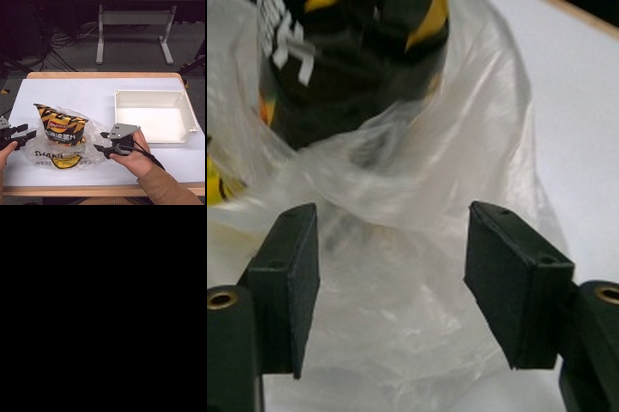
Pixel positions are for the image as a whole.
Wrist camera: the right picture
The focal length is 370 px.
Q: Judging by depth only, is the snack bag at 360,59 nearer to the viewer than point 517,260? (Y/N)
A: N.
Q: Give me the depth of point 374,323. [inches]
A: 7
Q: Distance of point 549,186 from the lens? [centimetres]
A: 27
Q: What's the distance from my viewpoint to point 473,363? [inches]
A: 7
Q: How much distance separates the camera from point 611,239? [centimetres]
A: 25
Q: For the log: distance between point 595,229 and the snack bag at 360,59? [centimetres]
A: 19
